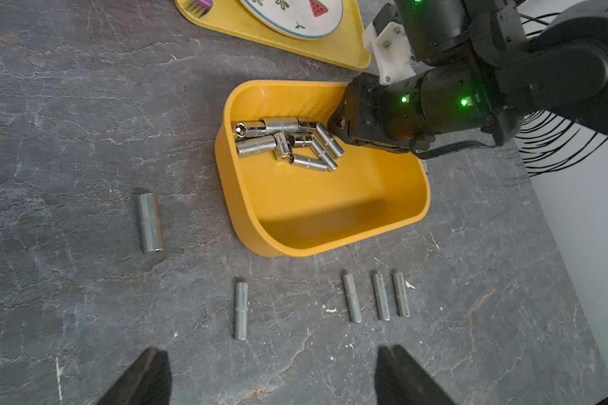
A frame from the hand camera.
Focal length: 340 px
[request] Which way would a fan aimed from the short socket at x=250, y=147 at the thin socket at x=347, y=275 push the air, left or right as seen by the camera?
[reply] Right
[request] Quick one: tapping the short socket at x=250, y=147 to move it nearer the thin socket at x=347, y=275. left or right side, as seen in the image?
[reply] Left
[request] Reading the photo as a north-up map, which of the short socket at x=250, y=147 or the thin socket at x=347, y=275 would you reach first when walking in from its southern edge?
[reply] The thin socket
